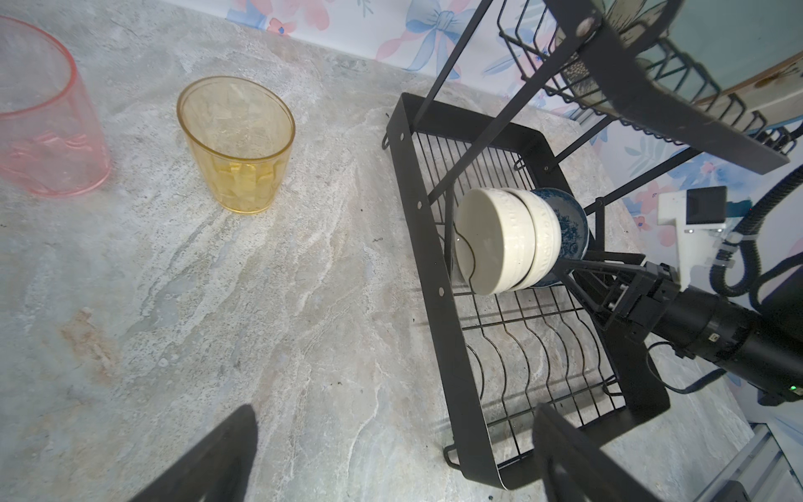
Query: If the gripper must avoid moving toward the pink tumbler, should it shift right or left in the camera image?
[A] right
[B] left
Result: A
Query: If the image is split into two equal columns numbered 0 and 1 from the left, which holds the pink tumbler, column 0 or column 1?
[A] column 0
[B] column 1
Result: A
